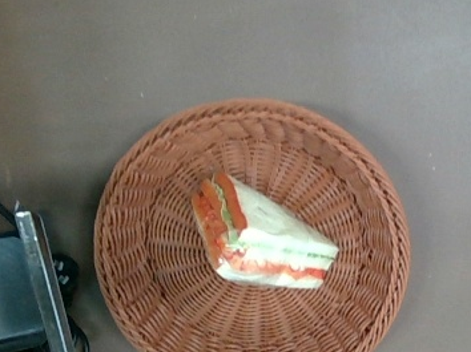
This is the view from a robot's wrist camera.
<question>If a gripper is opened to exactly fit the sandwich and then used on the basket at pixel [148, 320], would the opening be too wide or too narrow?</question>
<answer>Too narrow</answer>
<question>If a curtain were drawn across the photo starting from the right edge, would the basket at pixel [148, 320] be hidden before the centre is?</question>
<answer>No</answer>
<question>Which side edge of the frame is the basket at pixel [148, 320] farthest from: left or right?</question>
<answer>Right</answer>
